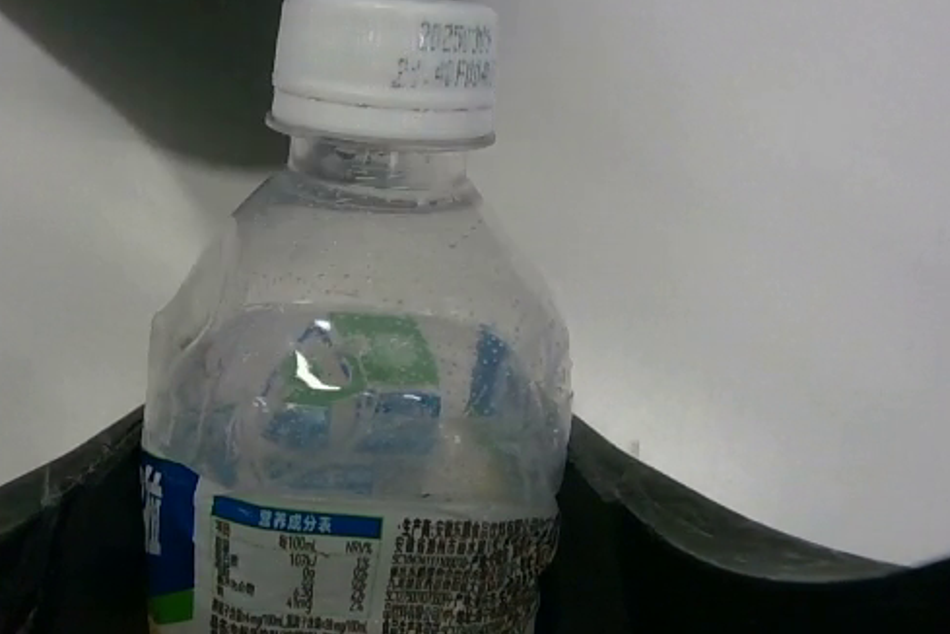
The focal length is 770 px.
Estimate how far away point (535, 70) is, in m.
0.345
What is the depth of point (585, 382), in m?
0.339
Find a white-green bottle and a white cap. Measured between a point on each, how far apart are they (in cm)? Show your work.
White-green bottle: pixel (360, 397), depth ≈ 8.9 cm
White cap: pixel (377, 67), depth ≈ 9.3 cm
Gap in the image plane ≈ 3.9 cm
Depth gap = 9.3 - 8.9 = 0.4 cm
Distance = sqrt(gap in the image plane^2 + depth gap^2) = sqrt(3.9^2 + 0.4^2) = 3.9 cm
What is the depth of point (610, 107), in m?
0.345
